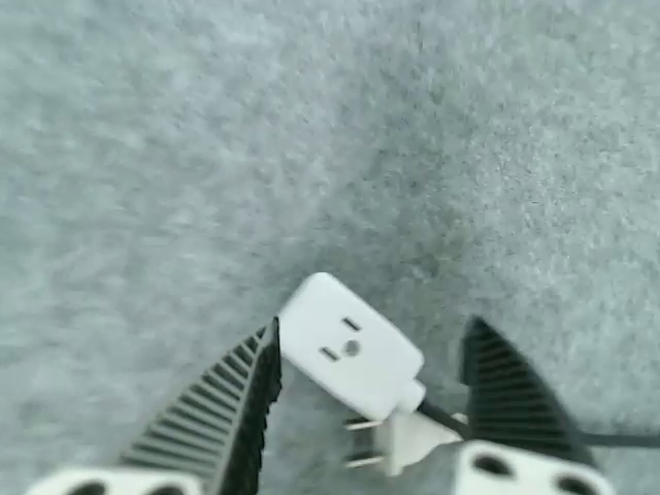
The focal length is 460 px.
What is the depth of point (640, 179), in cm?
21.5
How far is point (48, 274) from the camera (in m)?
0.148
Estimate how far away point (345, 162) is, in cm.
17.8
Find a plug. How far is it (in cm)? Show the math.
Position in the image: (335, 337)
Endpoints: (289, 300), (418, 405)
Size in the image = √((418 − 289)² + (405 − 300)²) = 166 px
Actual size ≈ 5.2 cm
Depth = focal length × actual size ÷ size in the image = 460 × 5.2 ÷ 166 = 14.4 cm
